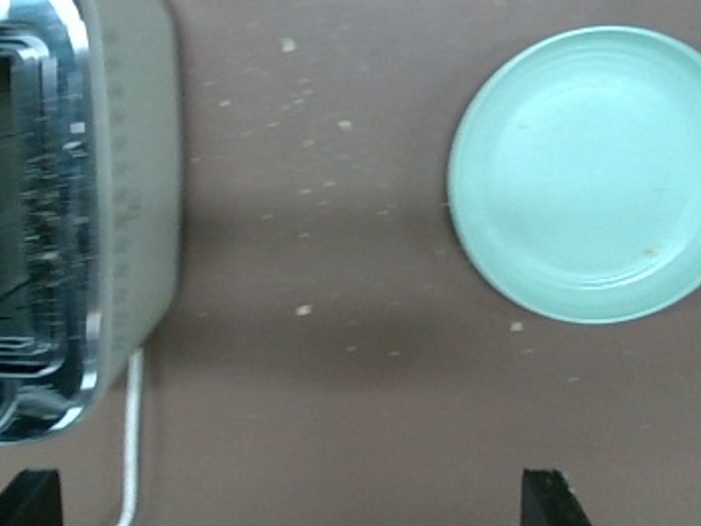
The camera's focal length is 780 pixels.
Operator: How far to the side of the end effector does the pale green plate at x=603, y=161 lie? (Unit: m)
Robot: right 0.186
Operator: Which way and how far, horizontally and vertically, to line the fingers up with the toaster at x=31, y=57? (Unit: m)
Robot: left 0.132 and up 0.106
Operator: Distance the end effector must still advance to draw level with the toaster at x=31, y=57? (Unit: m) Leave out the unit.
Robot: 0.197
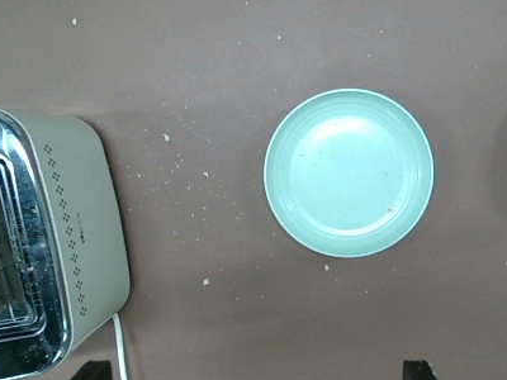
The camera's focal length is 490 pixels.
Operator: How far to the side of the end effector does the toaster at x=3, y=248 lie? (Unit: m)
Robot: left 0.262
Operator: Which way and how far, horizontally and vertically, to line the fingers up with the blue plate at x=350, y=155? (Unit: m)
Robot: right 0.082 and up 0.061
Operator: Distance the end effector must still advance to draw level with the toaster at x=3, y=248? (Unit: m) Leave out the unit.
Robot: 0.295
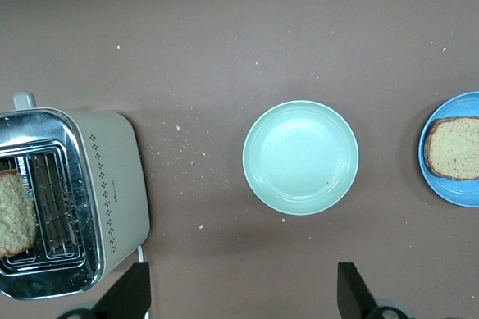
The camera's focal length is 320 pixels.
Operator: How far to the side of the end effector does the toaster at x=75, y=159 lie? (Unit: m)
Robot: left 0.230
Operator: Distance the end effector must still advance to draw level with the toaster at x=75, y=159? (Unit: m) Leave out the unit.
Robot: 0.238
